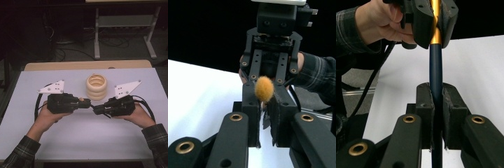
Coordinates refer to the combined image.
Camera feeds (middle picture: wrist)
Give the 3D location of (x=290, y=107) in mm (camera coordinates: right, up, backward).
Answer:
(21, -12, -81)

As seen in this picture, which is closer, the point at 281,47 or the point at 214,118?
the point at 281,47

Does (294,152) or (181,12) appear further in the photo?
(181,12)

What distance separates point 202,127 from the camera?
1.057ft

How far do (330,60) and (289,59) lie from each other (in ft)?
0.58

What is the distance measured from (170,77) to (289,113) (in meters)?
0.46

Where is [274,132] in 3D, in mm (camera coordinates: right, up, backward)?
(13, -28, -86)

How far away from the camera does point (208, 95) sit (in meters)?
0.41

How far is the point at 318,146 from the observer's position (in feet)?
0.18

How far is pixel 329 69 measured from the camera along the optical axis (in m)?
0.31

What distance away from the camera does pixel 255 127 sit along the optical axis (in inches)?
3.28

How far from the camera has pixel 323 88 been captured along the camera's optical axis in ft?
1.08

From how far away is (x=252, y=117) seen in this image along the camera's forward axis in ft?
0.27

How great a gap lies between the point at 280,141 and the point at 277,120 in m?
0.01

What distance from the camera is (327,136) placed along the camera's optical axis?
0.06 m

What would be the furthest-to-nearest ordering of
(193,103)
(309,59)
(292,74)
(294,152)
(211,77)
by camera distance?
(211,77)
(193,103)
(309,59)
(292,74)
(294,152)

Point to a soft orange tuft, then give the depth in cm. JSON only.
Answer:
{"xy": [264, 88], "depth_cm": 8.9}

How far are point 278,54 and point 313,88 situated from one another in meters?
0.18
